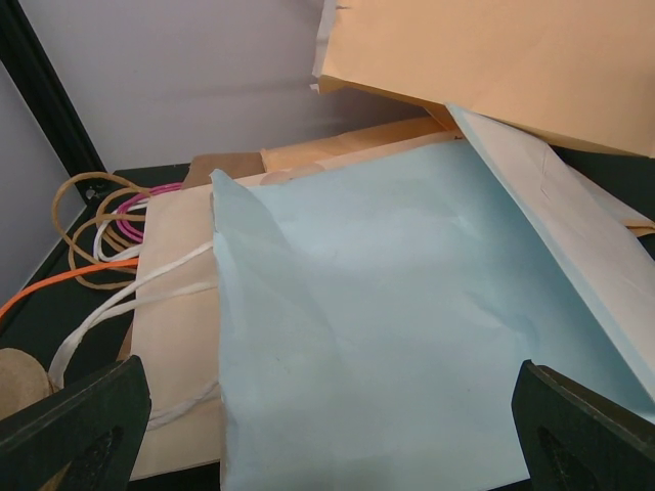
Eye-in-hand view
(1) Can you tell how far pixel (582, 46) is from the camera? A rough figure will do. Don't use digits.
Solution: twenty-seven centimetres
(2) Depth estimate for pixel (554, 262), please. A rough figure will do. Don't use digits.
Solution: twenty-one centimetres
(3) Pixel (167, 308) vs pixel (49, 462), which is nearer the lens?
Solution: pixel (49, 462)
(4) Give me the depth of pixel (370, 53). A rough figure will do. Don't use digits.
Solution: twenty-five centimetres
